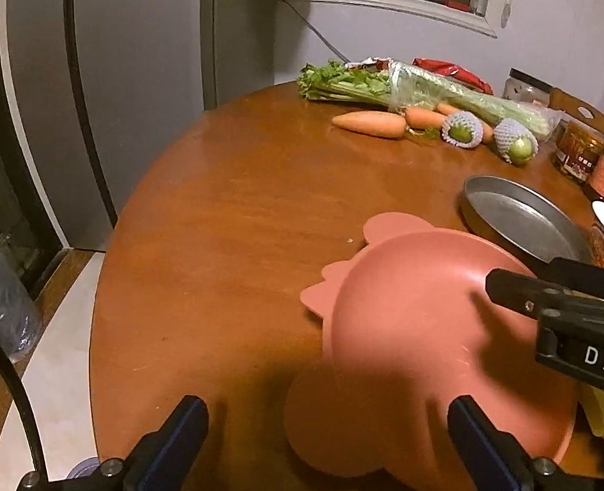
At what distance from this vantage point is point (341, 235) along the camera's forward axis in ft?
0.735

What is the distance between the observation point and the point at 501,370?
13.8cm

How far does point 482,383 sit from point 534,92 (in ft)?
1.974

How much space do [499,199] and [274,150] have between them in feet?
0.771

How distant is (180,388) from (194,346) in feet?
0.078

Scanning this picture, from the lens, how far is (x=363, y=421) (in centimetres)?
10.2

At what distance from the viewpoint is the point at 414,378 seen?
0.136 metres

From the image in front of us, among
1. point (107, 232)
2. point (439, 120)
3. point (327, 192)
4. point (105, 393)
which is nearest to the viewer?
point (105, 393)

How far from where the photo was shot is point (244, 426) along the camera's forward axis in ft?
0.404

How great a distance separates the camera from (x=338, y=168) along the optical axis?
0.995 feet

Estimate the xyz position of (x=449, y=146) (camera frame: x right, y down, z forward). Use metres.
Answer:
(0.191, -0.141, 0.388)

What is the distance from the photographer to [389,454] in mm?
94

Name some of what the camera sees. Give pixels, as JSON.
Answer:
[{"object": "grey refrigerator", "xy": [132, 47]}, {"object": "pale grey wall", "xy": [569, 35]}, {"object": "white-framed window", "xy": [416, 5]}]

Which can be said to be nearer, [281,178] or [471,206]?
[471,206]

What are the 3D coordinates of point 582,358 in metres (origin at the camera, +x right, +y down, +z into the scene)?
(0.093, 0.032, 0.072)

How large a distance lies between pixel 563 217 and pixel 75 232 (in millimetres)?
1665

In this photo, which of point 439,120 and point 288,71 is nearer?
point 439,120

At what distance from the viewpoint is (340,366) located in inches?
4.75
